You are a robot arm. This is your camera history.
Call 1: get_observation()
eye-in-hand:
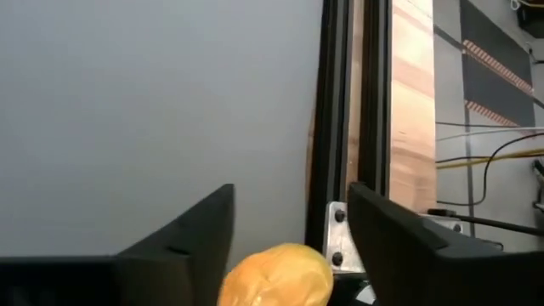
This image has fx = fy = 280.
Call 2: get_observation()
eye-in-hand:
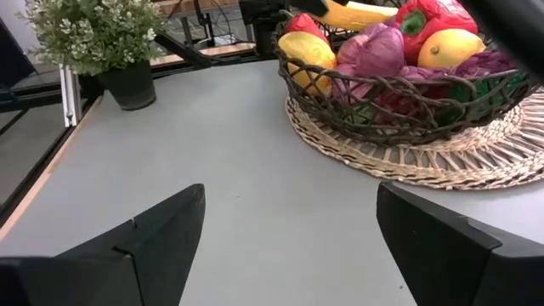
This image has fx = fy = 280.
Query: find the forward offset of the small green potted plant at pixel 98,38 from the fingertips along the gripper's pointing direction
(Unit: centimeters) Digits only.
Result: 29.5
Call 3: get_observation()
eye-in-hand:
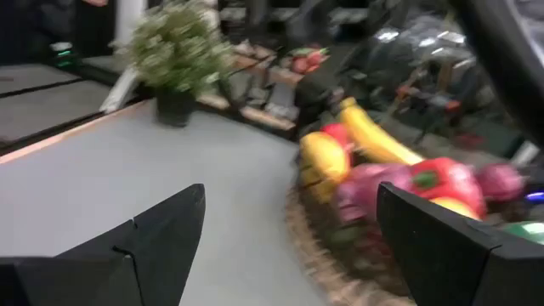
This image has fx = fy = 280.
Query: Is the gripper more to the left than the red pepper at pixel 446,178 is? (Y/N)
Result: Y.
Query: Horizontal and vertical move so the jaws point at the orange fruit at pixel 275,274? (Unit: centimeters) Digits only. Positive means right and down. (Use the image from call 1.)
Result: [-0.7, 6.3]
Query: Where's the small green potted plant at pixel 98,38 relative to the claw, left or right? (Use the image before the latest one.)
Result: left
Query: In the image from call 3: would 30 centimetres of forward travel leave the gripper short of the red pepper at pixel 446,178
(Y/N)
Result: N.
